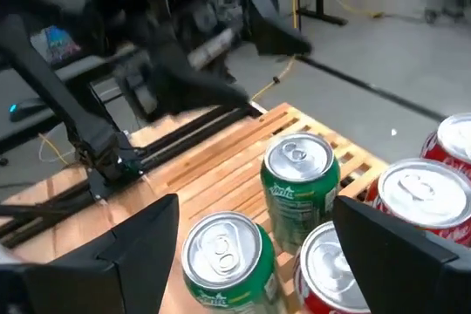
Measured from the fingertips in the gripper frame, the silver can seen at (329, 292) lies 3.9 centimeters right, 6.7 centimeters down and 2.1 centimeters forward.
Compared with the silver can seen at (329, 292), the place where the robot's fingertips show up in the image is higher.
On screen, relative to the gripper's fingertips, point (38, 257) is lower.
